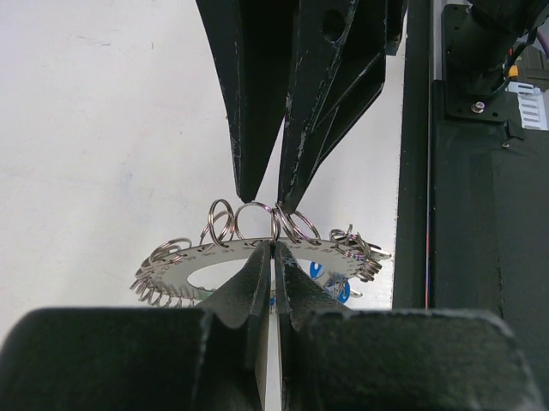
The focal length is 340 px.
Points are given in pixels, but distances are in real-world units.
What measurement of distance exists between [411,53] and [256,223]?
0.32 metres

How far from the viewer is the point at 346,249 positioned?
0.561 feet

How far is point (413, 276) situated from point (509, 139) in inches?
7.99

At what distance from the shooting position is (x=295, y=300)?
8.4cm

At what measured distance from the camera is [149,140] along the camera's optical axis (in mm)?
399

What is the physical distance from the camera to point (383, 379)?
0.098 ft

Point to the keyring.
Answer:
(197, 261)

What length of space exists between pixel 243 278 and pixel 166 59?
17.32 inches

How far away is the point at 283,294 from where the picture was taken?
0.09 m

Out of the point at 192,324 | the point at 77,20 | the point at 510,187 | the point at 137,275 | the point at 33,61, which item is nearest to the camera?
the point at 192,324

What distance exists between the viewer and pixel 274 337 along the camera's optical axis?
1.005 ft

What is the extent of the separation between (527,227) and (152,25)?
1.772 ft

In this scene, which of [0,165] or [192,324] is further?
[0,165]

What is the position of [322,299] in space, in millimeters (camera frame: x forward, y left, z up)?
(85, -12, -22)

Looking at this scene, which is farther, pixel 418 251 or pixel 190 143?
pixel 190 143

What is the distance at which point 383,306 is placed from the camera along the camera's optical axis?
0.32 m

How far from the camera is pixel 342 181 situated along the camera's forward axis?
1.220 ft

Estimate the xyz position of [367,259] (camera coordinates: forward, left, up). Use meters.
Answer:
(0.183, -0.049, -0.027)
